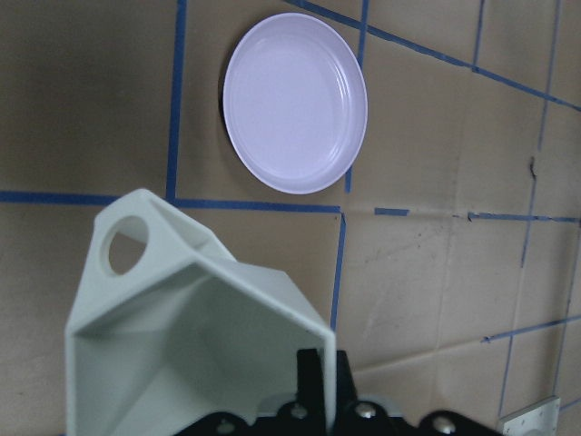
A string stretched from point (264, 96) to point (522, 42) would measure fifty-four centimetres.
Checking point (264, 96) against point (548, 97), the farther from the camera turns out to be point (548, 97).
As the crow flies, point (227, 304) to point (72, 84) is twenty-eight centimetres.
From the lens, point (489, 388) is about eighty-five centimetres away.
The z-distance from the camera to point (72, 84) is thirty-seven centimetres.
